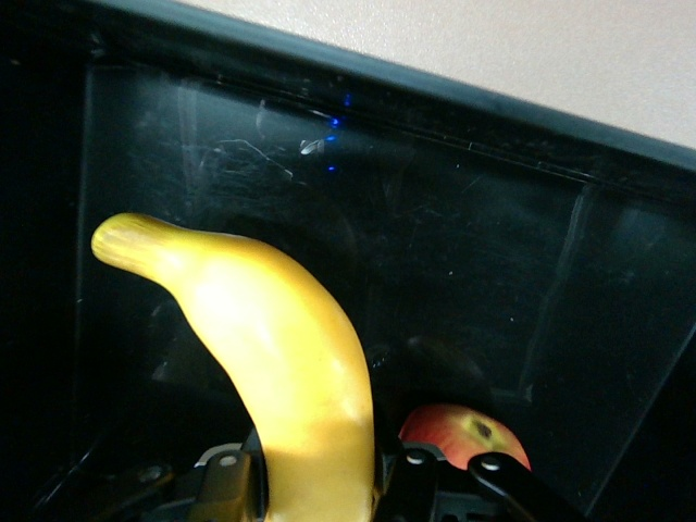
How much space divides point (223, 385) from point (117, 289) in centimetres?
6.9

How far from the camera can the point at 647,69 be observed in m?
0.169

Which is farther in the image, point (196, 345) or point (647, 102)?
point (196, 345)

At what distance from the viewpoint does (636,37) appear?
0.165 metres

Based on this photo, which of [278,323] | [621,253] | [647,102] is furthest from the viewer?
[621,253]

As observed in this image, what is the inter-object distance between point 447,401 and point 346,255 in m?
0.097

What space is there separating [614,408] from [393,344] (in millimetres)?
128

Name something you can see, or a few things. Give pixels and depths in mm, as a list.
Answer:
- banana (285,364): 115 mm
- box floor (489,262): 195 mm
- apple (467,434): 189 mm

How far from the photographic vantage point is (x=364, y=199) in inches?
7.25

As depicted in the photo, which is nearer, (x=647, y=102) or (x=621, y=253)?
(x=647, y=102)

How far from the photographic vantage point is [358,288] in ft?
0.651

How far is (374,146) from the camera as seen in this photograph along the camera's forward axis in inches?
6.94

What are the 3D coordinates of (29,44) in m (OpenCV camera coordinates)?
(-0.104, -0.072, 0.136)

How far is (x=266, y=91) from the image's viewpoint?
0.545ft

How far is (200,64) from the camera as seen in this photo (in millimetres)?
147

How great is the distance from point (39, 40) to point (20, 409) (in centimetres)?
14.9

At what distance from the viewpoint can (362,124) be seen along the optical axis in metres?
0.173

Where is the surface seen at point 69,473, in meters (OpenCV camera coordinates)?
(-0.156, 0.115, 0.231)
